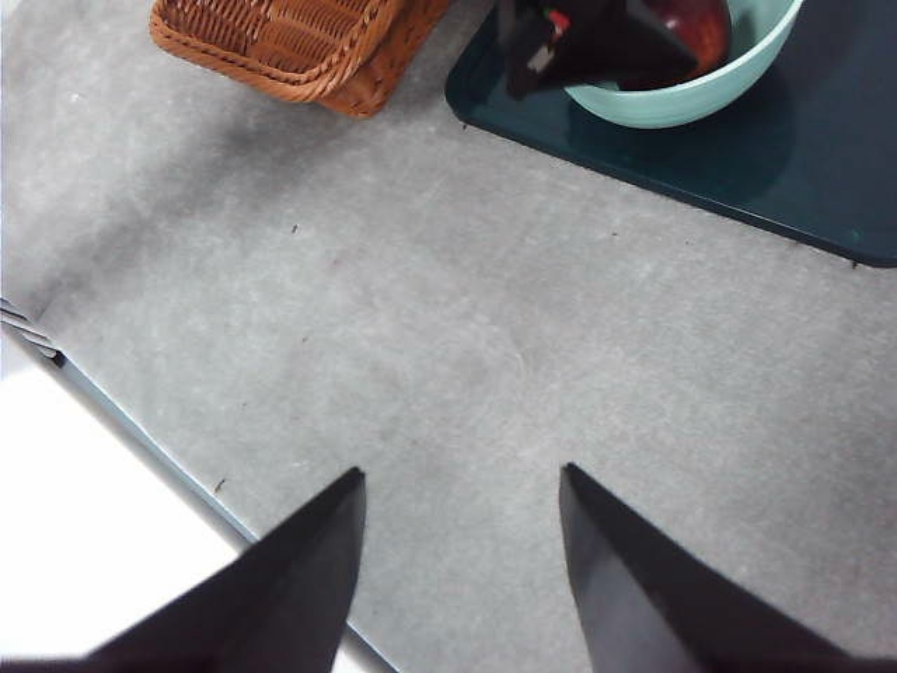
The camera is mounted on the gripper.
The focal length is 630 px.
Operator: Is the teal bowl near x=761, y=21 higher or lower than the gripper's aim point in the wrist camera, and by what distance?
(a) down: 10.1 centimetres (b) up: 10.1 centimetres
Robot: (b) up: 10.1 centimetres
Operator: Side offset from my fingertips to the teal bowl?
(a) left: 14.0 centimetres (b) right: 14.0 centimetres
Robot: (b) right: 14.0 centimetres
Operator: What's the approach-axis offset to the teal bowl from the fingertips?
(a) 6.4 centimetres (b) 12.0 centimetres (c) 3.4 centimetres (d) 22.4 centimetres
Robot: (d) 22.4 centimetres
